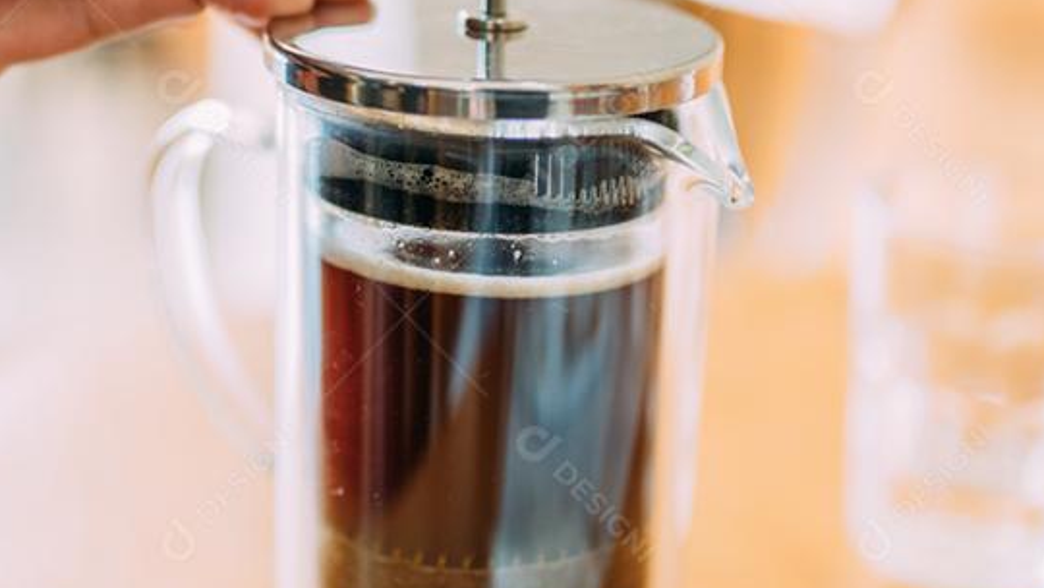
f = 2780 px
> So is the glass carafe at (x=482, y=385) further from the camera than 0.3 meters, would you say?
Yes
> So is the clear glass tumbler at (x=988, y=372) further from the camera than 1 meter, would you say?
No
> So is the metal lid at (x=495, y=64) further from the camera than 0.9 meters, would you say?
No
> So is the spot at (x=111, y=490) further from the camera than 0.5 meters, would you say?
Yes
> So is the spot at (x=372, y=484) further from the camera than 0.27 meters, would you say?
Yes
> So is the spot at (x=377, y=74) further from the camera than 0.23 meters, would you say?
Yes
